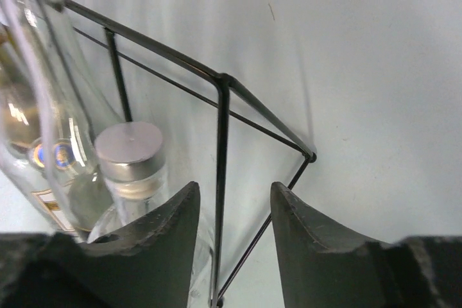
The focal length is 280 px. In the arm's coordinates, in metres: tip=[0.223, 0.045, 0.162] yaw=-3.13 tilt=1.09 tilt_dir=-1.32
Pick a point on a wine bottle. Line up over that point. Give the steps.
Wine bottle: at (16, 144)
Going straight down, the gripper lands at: (298, 192)
Gap right in the picture ≈ -0.223 m
Gap up in the picture ≈ 0.045 m
Picture right, in the arm's axes = (cos(yaw), sin(yaw)) = (cos(-3.13), sin(-3.13)) = (-1.000, -0.012)
Picture up, in the arm's axes = (-sin(yaw), cos(yaw)) = (0.012, -1.000)
Move = gap right × picture right + gap up × picture up = -0.223 × (-1.000, -0.012) + 0.045 × (0.012, -1.000) = (0.224, -0.042) m
New position = tip + move = (0.223, 0.045) + (0.224, -0.042) = (0.447, 0.003) m
Distance to move = √(0.224² + (-0.042)²) = 0.228 m
Lined up to begin with (within 0.02 m)? 0.228 ≥ 0.02, so no
